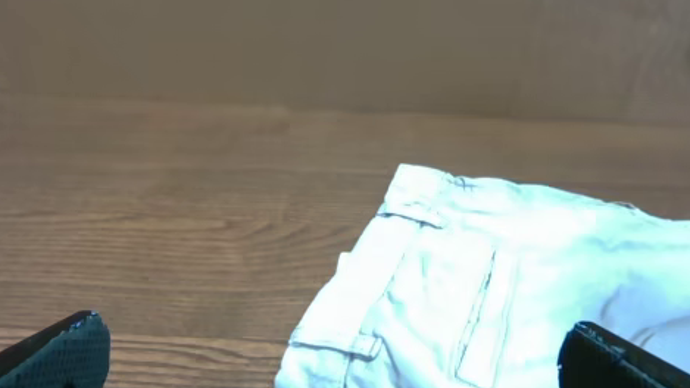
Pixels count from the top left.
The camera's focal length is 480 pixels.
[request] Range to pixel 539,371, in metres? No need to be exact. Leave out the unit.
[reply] 0.24
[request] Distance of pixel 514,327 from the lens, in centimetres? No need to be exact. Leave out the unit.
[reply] 27
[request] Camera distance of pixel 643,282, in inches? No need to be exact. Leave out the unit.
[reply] 13
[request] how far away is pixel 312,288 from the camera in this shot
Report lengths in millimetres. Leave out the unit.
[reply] 339
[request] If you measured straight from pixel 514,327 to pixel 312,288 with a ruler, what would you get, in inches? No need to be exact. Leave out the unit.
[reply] 5
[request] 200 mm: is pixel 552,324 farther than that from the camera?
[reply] yes
